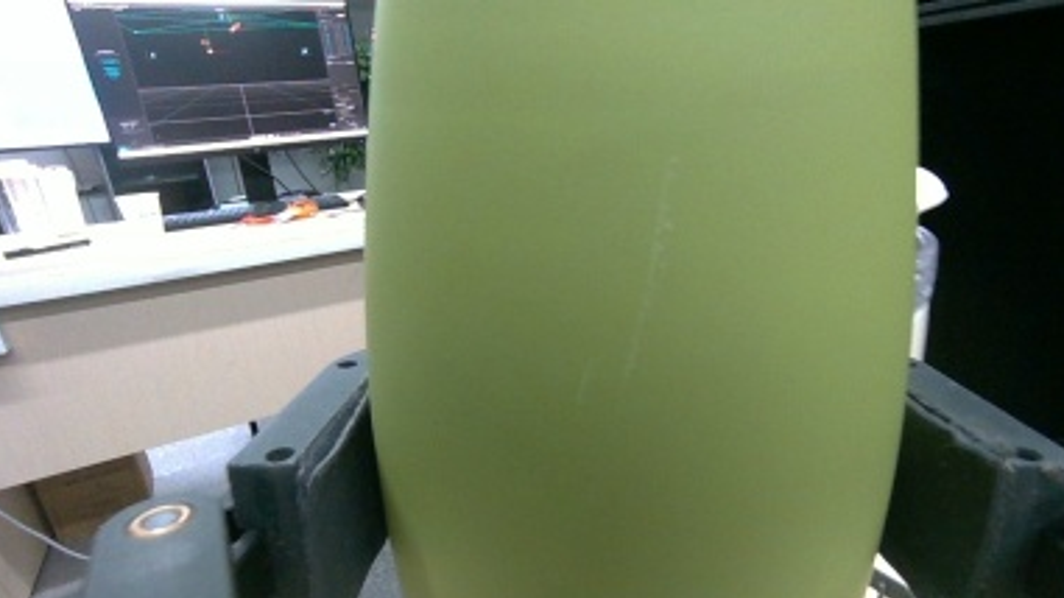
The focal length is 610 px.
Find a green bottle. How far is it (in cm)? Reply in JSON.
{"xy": [640, 157], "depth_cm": 5.2}
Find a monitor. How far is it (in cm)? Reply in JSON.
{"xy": [227, 76], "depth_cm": 141.5}
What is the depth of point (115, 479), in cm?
153.8
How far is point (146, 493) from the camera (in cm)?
160.1
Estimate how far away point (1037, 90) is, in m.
0.654
